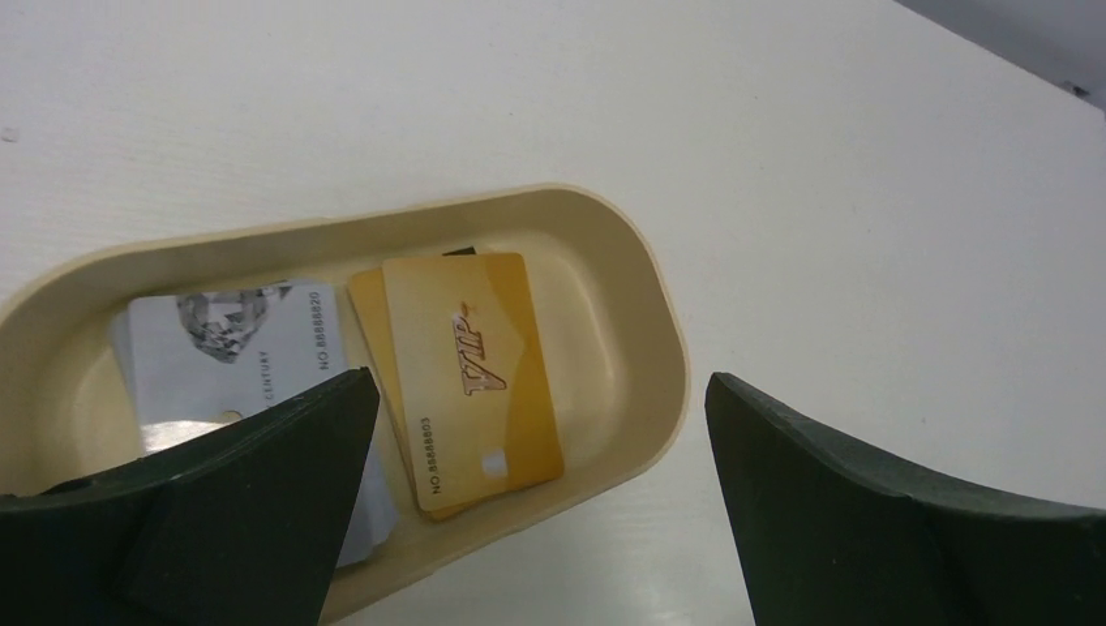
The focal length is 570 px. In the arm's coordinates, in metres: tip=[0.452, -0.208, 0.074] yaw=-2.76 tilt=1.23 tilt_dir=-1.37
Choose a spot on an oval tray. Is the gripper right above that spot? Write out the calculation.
Oval tray: at (612, 344)
Where the gripper would land: (479, 407)
Error right in the image: about 0.055 m
Error up in the image: about 0.029 m
Image right, in the arm's axes = (cos(yaw), sin(yaw)) = (cos(-2.76), sin(-2.76)) = (-0.928, -0.372)
Image up, in the arm's axes = (-sin(yaw), cos(yaw)) = (0.372, -0.928)
Move = error right * image right + error up * image up = 0.055 * (-0.928, -0.372) + 0.029 * (0.372, -0.928) = (-0.040, -0.047) m
Target = tip + move = (0.452, -0.208) + (-0.040, -0.047) = (0.412, -0.255) m
Length of the move = sqrt((-0.040)^2 + (-0.047)^2) = 0.062 m
Lined up (within 0.02 m)? 0.062 >= 0.02, so no
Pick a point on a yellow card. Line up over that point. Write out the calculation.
Yellow card: at (470, 364)
Where the gripper would land: (479, 407)
Error right in the image: about -0.004 m
Error up in the image: about 0.014 m
Image right, in the arm's axes = (cos(yaw), sin(yaw)) = (cos(-2.76), sin(-2.76)) = (-0.928, -0.372)
Image up, in the arm's axes = (-sin(yaw), cos(yaw)) = (0.372, -0.928)
Move = error right * image right + error up * image up = -0.004 * (-0.928, -0.372) + 0.014 * (0.372, -0.928) = (0.009, -0.012) m
Target = tip + move = (0.452, -0.208) + (0.009, -0.012) = (0.461, -0.220) m
Length of the move = sqrt(0.009^2 + (-0.012)^2) = 0.015 m
Lined up to begin with (within 0.02 m)? 0.015 < 0.02, so yes
